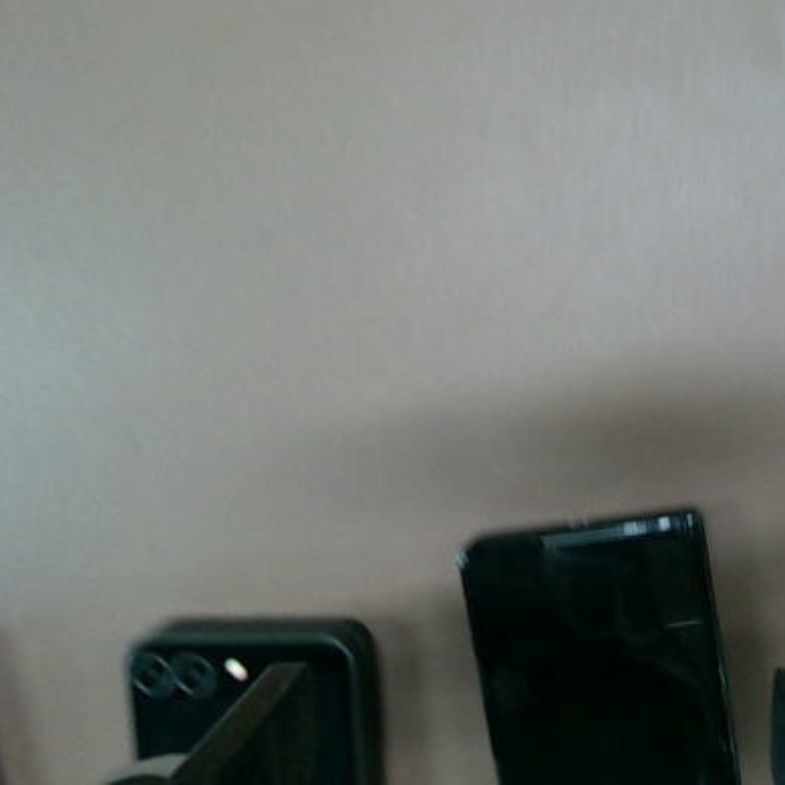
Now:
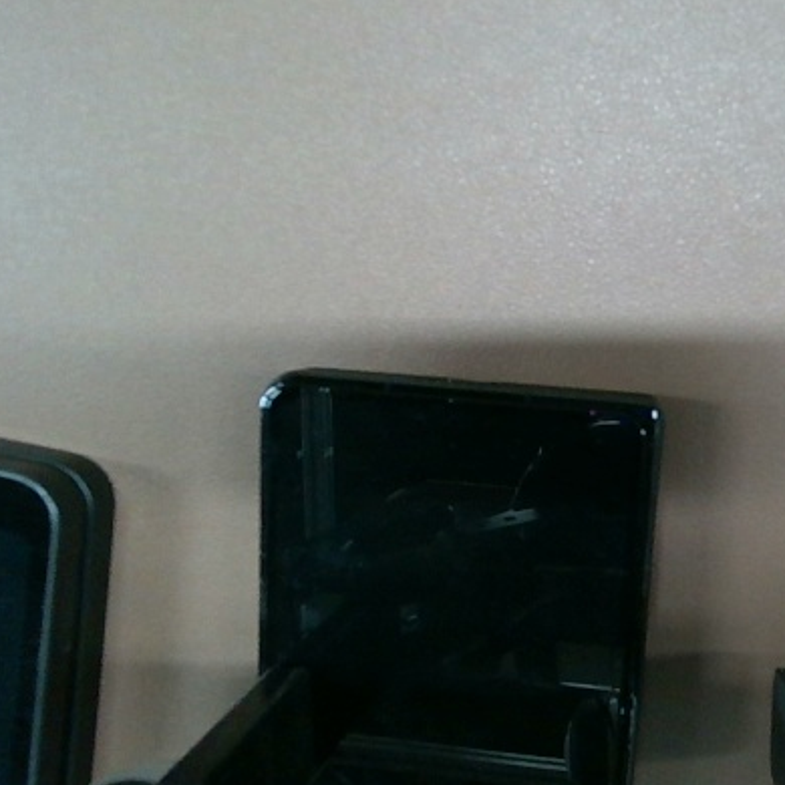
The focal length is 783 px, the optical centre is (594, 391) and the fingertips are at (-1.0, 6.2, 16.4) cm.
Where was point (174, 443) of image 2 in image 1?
[403, 596]
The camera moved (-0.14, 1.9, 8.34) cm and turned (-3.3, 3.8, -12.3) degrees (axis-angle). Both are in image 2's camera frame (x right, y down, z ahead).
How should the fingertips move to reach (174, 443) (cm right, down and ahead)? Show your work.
Same point in image 1: (403, 596)
Lens distortion: small
Without the rotation = (403, 596) rotated by (3.3, -3.8, 12.3) degrees = (315, 501)
Parallax in x = 315 - 174 = 141 px
Pixels from centre = 315 - 594 = -279 px
Depth = (focal length · move right - pixels from centre · move ahead) / parallax = (783 · (-0.14) - (-279) · 8.34) / 141 = (-109.62 - (-2326.86)) / 141 = 2217.24 / 141 = 15.7 cm
Right of the camera = (x - centre x) · depth / focal length = (174 - 594) · 15.7 / 783 = -8.4 cm
Down from the camera = (y - centre y) · depth / focal length = (443 - 391) · 15.7 / 783 = 1.0 cm
From the fingertips = (right, down, depth) - fingertips = (-8.4, 1.0, 15.7) - (-1.0, 6.2, 16.4) = (-7.4, -5.2, -0.7) cm
If I closed now, would that point be between the fingertips? no
